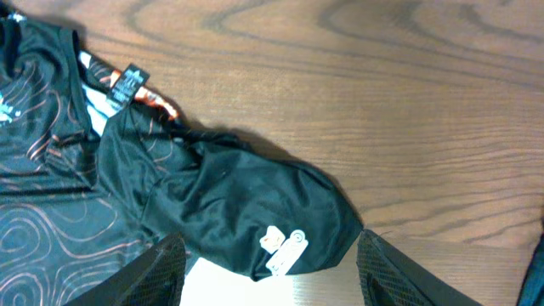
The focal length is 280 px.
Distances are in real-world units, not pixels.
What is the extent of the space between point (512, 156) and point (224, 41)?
0.376m

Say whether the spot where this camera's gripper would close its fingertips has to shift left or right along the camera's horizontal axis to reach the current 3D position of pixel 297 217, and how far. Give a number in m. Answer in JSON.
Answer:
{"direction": "right", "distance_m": 0.035}

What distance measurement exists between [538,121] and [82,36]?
1.867 feet

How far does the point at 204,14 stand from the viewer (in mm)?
337

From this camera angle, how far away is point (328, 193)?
1.084 ft

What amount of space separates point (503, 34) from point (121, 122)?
1.503 ft

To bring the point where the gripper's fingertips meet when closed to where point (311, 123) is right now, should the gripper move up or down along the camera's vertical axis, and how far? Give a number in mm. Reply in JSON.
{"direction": "up", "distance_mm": 69}

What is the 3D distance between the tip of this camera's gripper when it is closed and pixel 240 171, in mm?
239

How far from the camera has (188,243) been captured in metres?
0.338

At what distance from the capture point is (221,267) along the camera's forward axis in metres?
0.346

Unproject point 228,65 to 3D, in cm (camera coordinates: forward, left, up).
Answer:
(33.9, 5.1, 10.6)

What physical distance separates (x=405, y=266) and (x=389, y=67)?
0.314 meters

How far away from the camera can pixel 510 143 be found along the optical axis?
33.0 cm

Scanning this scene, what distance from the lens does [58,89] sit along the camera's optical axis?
346 mm

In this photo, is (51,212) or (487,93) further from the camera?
(51,212)

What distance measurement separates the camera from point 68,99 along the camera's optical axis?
346 millimetres

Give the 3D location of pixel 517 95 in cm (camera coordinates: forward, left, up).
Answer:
(32.6, -29.6, 6.7)

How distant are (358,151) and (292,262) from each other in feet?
0.518

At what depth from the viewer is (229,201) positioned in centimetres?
33.4

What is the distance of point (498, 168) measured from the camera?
332 millimetres

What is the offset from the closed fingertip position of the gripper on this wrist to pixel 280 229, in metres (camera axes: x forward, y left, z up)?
(0.244, -0.014, -0.060)

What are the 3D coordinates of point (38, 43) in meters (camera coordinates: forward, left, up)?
(0.344, 0.291, 0.136)

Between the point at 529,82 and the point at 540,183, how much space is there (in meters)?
0.121

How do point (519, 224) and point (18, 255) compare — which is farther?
point (18, 255)

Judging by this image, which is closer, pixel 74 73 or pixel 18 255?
pixel 74 73
